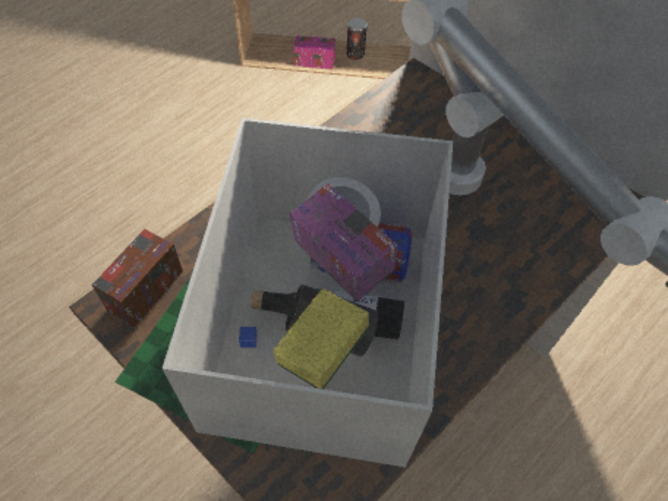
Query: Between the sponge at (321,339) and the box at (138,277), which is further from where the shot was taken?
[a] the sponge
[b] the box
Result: b
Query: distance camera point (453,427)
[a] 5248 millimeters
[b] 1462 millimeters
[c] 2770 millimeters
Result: b
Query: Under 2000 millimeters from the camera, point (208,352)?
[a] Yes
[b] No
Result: a
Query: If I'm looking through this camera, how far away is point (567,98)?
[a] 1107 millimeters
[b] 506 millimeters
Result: a
